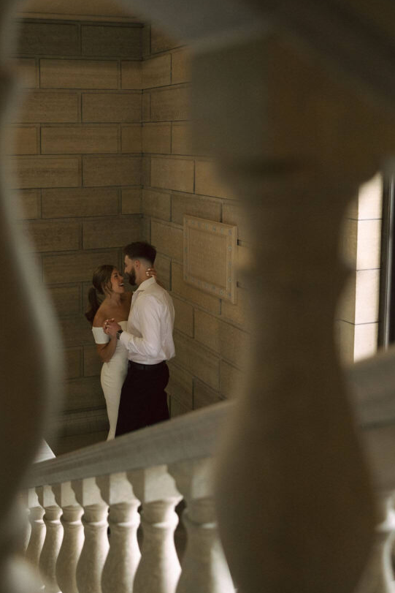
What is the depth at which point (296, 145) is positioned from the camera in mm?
515

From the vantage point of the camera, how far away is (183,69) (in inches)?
259

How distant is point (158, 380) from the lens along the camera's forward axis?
20.0 ft

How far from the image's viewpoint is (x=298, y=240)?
1.77 ft

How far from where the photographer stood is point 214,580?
104 centimetres

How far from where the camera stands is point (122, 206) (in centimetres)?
784

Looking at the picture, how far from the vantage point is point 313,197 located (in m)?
0.53

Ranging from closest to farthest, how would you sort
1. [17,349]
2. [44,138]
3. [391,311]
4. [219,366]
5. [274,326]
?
[17,349] → [274,326] → [391,311] → [219,366] → [44,138]

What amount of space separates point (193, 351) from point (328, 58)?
634 cm

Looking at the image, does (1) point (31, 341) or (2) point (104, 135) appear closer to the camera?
(1) point (31, 341)

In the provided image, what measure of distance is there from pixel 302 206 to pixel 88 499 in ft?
4.62

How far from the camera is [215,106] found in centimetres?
53

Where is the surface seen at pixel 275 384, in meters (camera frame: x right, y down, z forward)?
(0.06, 0.07, 0.56)

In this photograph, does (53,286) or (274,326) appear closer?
(274,326)

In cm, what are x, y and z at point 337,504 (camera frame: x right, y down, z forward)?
(11, 16, 57)

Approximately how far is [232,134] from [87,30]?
7.45 meters

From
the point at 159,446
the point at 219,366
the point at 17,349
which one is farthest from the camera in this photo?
the point at 219,366

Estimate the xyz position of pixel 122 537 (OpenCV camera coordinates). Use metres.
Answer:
(-0.16, 0.51, 1.57)

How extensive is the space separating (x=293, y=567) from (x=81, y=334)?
7.34m

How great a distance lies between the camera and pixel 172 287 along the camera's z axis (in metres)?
7.27

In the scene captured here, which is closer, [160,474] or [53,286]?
[160,474]

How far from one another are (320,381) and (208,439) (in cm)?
40

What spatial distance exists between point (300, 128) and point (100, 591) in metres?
1.63
